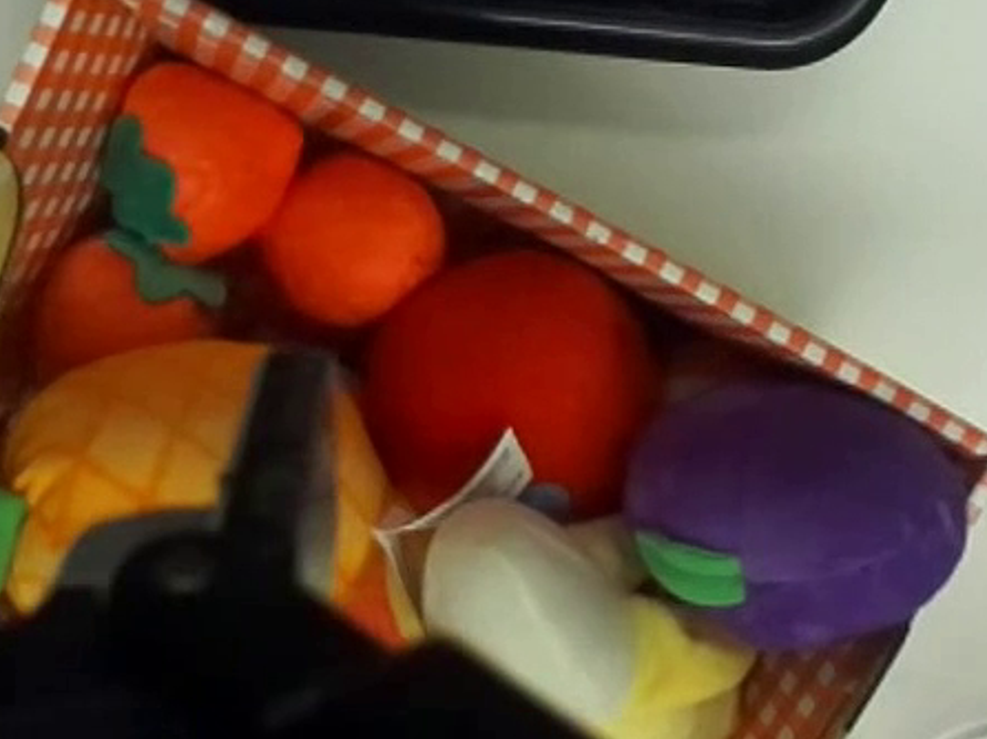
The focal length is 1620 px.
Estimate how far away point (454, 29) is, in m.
0.467
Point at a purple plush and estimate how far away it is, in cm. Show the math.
Location: (793, 496)
Edges: (625, 516), (963, 516)
Apparent size = 963 − 625 = 338 px
Actual size ≈ 8.3 cm
Distance from the camera = focal length × actual size ÷ apparent size = 1620 × 8.3 ÷ 338 = 39.8 cm
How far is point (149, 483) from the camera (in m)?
0.382
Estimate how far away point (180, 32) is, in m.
0.409
